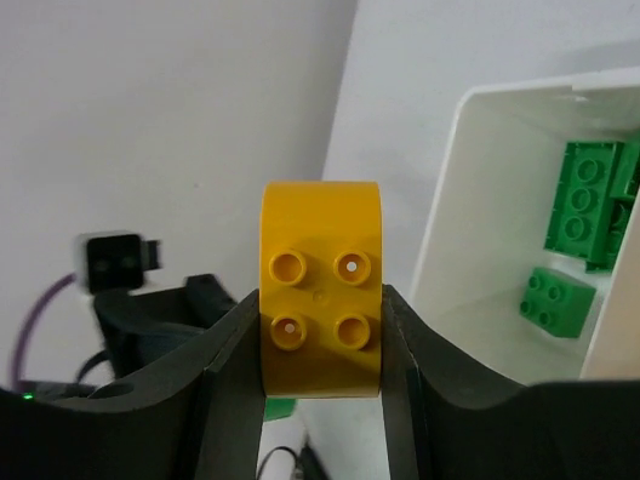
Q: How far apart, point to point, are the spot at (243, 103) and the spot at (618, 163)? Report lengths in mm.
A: 573 mm
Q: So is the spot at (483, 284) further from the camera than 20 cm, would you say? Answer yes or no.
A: yes
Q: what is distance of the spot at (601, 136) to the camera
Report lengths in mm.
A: 238 mm
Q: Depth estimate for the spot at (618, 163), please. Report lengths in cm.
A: 23.1 cm
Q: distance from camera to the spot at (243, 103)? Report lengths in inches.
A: 28.1 in
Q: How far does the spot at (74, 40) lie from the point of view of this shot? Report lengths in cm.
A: 62.1 cm
